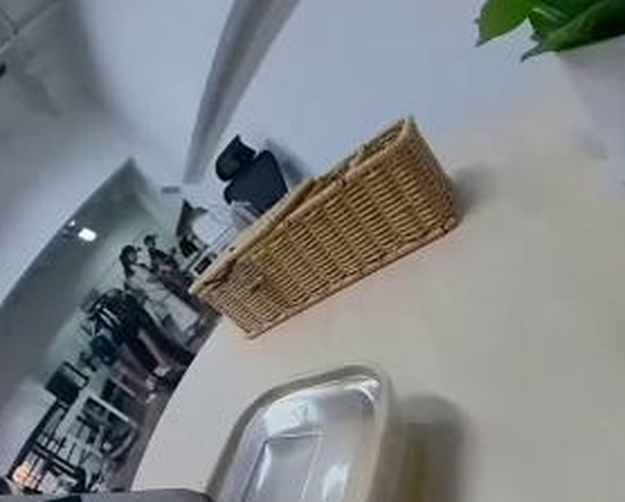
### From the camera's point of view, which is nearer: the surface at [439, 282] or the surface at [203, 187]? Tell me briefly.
The surface at [439, 282] is closest.

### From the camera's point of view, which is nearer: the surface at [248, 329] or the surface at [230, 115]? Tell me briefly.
The surface at [248, 329] is closest.

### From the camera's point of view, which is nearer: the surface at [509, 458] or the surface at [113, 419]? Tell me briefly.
The surface at [509, 458] is closest.

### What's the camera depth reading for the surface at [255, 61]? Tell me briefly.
Its depth is about 1.67 meters.

